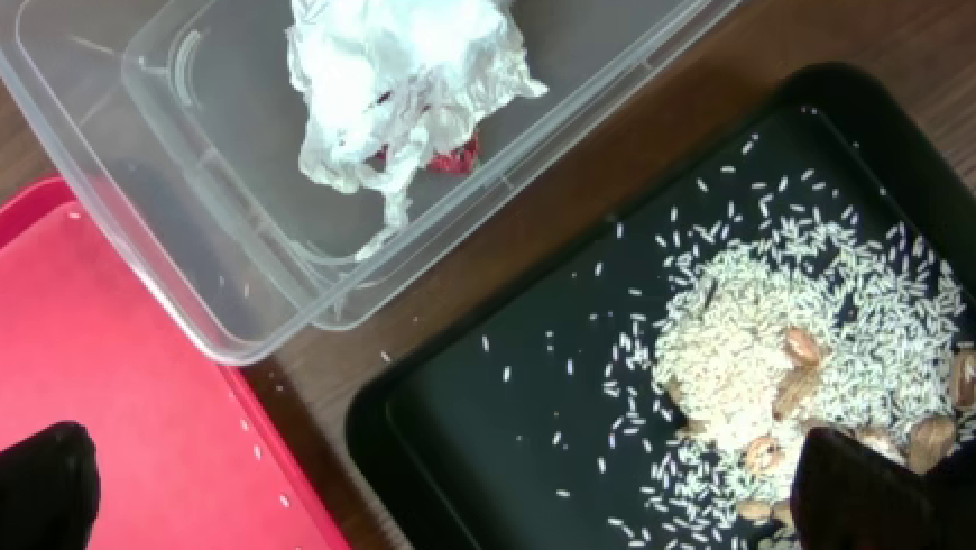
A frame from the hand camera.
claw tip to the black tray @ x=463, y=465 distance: 273 millimeters
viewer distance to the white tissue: 313 millimeters
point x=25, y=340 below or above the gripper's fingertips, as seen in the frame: above
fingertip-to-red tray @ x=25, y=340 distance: 370 millimeters
